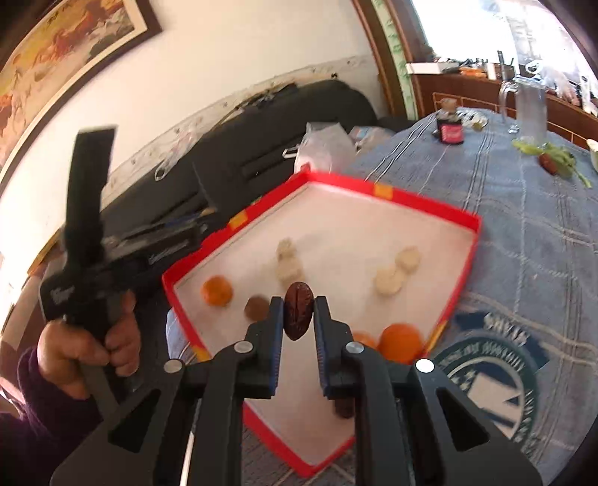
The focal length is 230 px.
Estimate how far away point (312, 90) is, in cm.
101.2
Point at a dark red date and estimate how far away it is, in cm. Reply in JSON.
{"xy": [298, 314], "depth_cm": 11.3}
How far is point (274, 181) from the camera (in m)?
1.011
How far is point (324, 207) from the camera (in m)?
0.296
